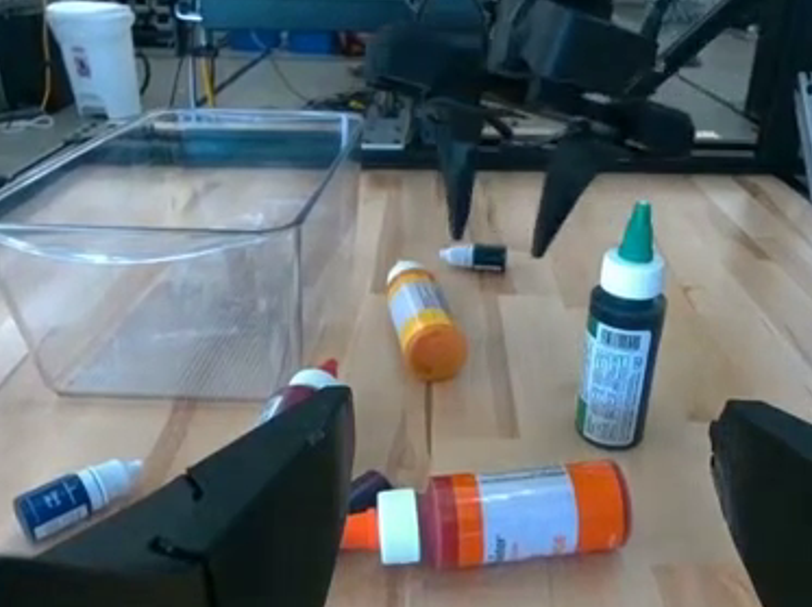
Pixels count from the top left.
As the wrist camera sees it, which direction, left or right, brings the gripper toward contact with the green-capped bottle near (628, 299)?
right
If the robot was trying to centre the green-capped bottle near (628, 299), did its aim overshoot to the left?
yes
